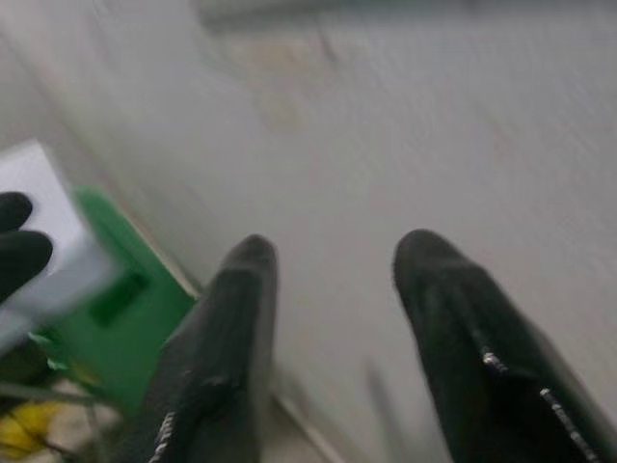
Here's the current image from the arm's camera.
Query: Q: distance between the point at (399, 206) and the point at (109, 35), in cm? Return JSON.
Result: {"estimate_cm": 40}
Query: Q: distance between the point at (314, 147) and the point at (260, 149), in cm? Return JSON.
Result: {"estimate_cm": 6}
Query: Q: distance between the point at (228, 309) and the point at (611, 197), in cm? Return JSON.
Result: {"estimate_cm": 10}
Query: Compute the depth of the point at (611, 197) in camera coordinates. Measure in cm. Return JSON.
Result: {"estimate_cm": 10}
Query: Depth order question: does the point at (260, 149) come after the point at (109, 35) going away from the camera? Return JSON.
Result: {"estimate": false}
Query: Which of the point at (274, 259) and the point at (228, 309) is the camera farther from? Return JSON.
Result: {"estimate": "point at (274, 259)"}
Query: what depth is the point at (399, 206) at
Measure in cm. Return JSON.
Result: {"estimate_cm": 18}
